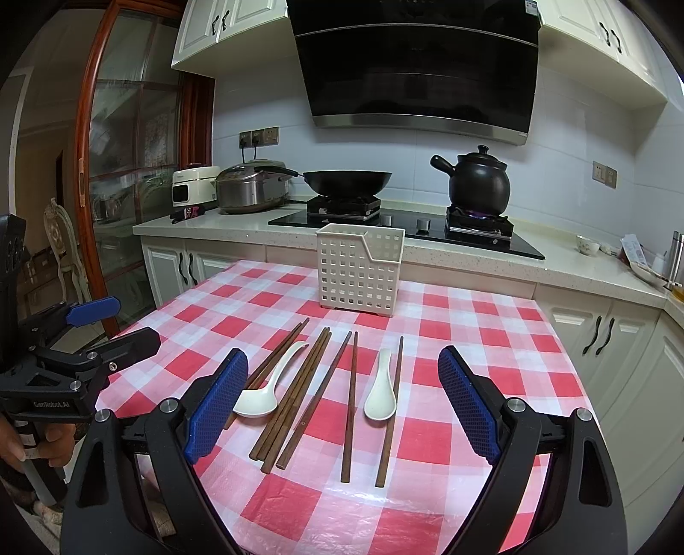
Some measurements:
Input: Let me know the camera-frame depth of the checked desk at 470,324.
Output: 0.450 m
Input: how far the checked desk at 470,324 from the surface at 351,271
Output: 0.244 m
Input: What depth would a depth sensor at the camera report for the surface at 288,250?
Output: 0.705 m
